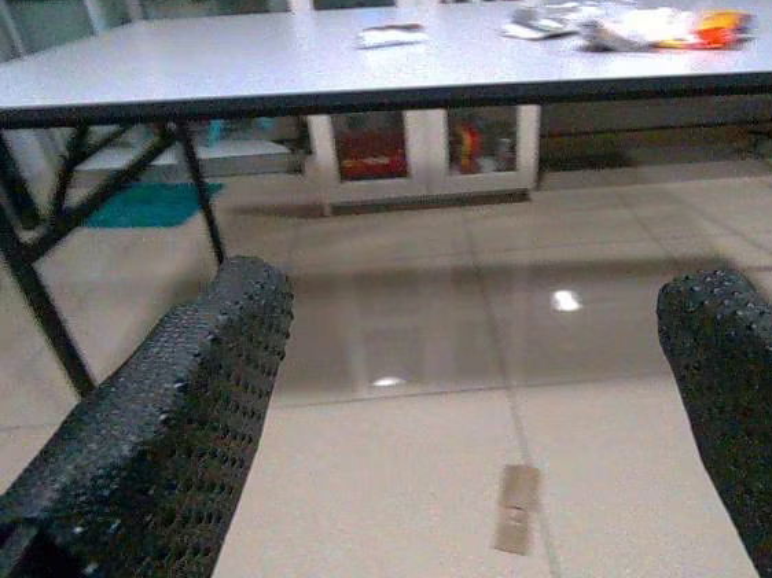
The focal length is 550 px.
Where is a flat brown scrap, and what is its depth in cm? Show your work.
Position in the image: (511, 505)
Edges: (499, 506), (536, 511)
Size in the image = √((536 − 499)² + (511 − 506)²) = 37 px
Actual size ≈ 6.3 cm
Depth = focal length × actual size / size in the image = 550 × 6.3 / 37 = 93.6 cm
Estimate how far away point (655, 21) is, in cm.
71.1
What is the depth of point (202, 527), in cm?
6.8
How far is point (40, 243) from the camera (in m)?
0.86
